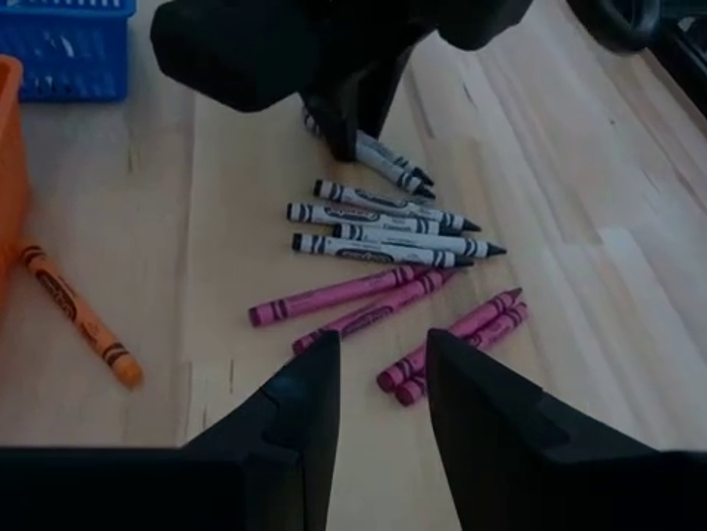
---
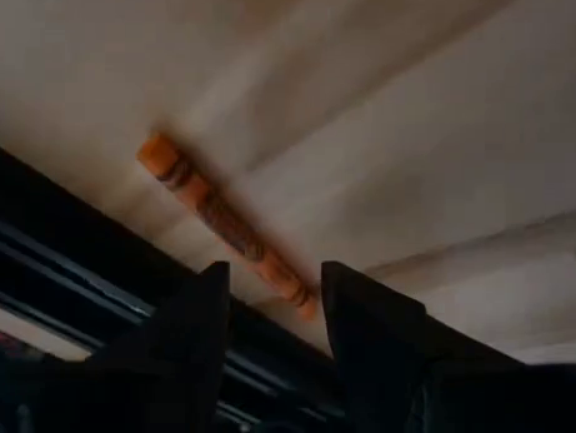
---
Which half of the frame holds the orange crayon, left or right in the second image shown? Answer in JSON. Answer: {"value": "left"}
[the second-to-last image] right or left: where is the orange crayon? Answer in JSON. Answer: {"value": "left"}
